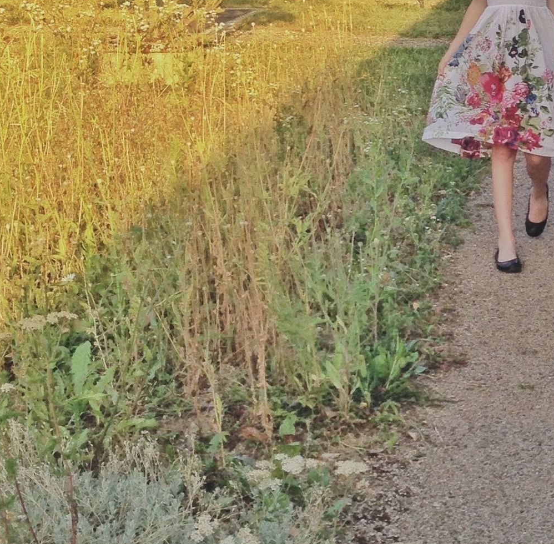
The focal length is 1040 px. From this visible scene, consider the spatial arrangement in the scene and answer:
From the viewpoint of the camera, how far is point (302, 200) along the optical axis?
17.7ft

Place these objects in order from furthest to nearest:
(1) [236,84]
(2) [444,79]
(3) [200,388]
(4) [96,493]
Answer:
(1) [236,84]
(2) [444,79]
(3) [200,388]
(4) [96,493]

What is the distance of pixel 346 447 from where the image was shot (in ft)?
10.8

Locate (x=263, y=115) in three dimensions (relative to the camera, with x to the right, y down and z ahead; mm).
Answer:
(-72, -827, 5491)

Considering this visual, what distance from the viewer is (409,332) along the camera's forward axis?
409cm

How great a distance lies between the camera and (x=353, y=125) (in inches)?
240

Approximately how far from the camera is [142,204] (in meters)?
4.64

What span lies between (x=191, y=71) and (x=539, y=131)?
7.02 ft

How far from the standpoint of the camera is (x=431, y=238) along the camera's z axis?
5.14 metres

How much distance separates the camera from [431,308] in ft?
14.2

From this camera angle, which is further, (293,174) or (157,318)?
(293,174)

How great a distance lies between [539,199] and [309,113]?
1718 mm

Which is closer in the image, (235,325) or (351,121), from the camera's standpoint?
(235,325)

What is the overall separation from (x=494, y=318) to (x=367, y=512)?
5.04 ft

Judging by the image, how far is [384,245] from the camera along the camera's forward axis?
4.36m

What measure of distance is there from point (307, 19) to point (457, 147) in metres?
6.97

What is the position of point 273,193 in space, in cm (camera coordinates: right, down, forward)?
(-2, -38, 507)

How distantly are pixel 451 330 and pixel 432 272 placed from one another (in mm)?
579

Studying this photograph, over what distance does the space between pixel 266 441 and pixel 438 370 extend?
0.84m

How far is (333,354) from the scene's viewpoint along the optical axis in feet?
12.2

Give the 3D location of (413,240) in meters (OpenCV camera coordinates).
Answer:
(0.65, -0.15, 4.95)

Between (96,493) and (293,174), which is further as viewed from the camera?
(293,174)

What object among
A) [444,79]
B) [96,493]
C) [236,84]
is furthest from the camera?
[236,84]
